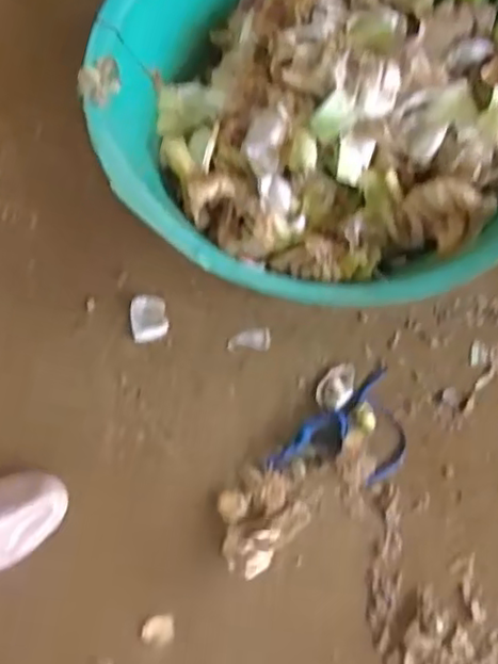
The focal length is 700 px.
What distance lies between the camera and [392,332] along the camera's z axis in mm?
896

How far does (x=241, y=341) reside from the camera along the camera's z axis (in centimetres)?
88.2

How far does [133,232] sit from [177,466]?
0.318 meters

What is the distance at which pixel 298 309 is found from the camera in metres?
0.911

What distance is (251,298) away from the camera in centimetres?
91.5

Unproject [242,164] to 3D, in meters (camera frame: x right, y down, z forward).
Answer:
(-0.008, -0.211, 0.858)

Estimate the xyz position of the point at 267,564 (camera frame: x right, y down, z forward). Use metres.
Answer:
(0.019, 0.247, 0.801)

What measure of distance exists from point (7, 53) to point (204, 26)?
3.257 feet

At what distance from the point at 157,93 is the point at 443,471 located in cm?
59.6

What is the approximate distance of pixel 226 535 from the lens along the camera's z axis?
0.822 m

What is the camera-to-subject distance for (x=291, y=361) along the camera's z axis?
2.880ft

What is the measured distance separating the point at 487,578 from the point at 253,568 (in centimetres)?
26.1

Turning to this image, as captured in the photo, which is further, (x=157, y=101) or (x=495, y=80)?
(x=157, y=101)

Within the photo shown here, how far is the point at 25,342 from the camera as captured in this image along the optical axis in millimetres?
925

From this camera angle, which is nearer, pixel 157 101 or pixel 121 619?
pixel 121 619

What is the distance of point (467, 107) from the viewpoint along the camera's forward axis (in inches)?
31.59

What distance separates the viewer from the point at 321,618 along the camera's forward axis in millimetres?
810

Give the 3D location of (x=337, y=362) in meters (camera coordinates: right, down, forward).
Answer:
(0.109, 0.035, 0.880)

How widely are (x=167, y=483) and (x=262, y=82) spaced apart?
501 millimetres

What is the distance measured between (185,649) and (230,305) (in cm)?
39.1
